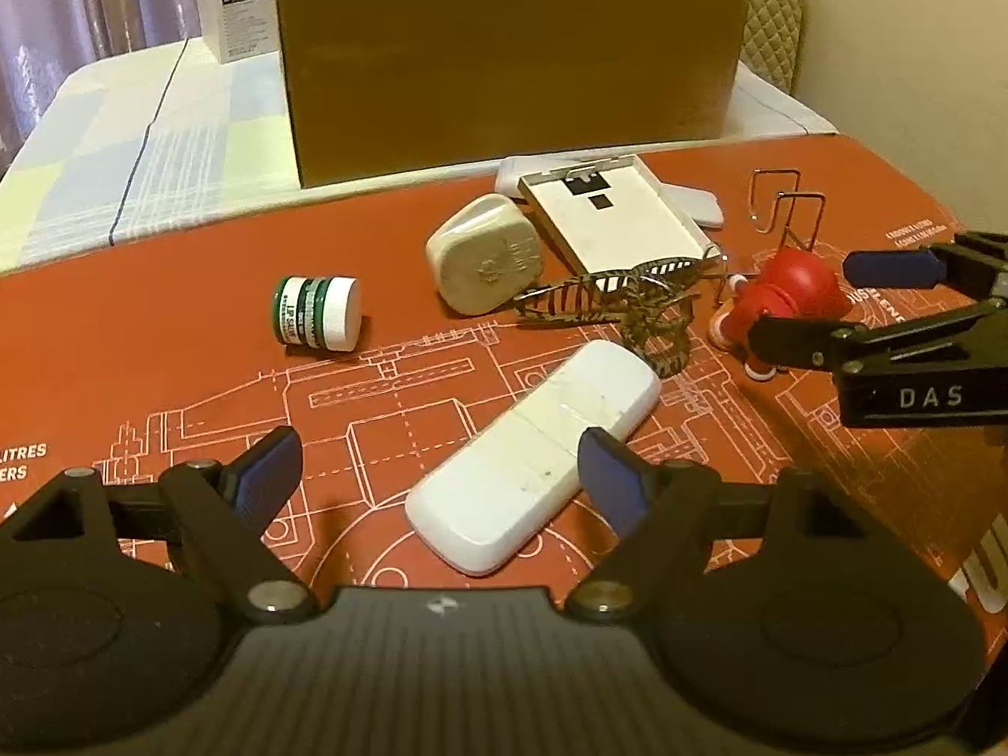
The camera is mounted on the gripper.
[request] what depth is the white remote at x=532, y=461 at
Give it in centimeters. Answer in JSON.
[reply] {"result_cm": 18.3}
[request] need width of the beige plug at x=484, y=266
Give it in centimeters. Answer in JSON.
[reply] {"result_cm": 5.0}
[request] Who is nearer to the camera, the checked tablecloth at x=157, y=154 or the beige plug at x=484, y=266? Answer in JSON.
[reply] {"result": "beige plug"}
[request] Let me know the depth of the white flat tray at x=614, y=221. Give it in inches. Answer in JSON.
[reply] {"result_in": 11.8}
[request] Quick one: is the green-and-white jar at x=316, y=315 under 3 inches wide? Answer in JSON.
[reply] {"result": true}
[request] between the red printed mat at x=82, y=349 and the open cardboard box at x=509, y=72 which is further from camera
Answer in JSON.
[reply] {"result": "open cardboard box"}
